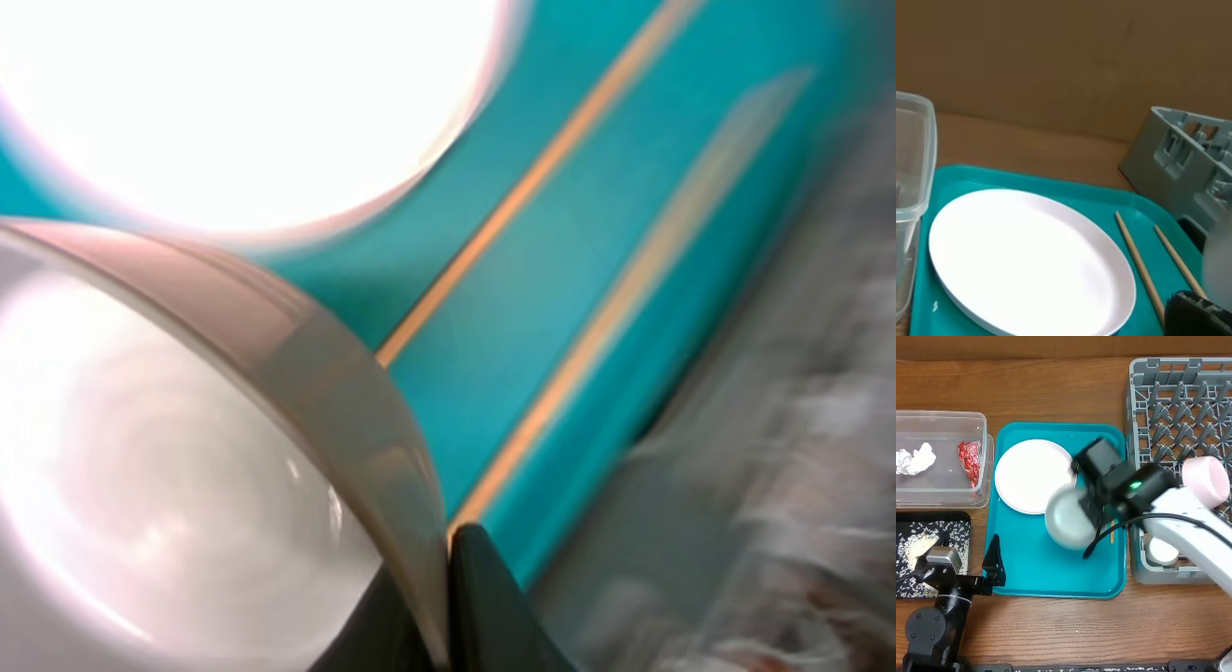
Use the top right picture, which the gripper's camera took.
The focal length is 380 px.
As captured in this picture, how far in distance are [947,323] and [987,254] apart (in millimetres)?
81

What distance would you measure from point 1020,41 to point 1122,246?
0.332m

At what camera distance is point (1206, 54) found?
2.224 feet

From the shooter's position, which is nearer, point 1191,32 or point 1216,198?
point 1216,198

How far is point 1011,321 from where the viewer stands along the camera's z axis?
0.285m

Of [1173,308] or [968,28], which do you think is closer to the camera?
[1173,308]

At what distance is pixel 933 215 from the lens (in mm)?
357

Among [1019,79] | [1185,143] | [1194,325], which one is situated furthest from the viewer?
[1019,79]

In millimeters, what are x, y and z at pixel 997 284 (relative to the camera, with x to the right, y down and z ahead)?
(-55, 97, 310)

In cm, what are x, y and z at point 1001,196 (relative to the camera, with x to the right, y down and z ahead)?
(-6.7, 3.1, 39.7)

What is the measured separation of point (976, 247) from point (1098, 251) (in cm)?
12.2

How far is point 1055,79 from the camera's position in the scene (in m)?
0.618

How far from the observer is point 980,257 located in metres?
0.328

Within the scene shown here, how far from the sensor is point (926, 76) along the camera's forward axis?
0.550 m

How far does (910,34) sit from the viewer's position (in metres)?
0.513

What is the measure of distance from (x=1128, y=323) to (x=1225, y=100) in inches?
20.72

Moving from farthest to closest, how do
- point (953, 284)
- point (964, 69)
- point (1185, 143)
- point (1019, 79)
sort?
point (1019, 79) → point (964, 69) → point (1185, 143) → point (953, 284)

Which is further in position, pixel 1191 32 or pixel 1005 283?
pixel 1191 32

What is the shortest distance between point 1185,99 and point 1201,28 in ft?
0.388

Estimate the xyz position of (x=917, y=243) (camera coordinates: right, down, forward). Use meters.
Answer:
(-0.124, 0.064, 0.303)

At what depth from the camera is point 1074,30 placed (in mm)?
585

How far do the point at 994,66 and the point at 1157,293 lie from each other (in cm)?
38.9

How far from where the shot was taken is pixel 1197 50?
26.32 inches
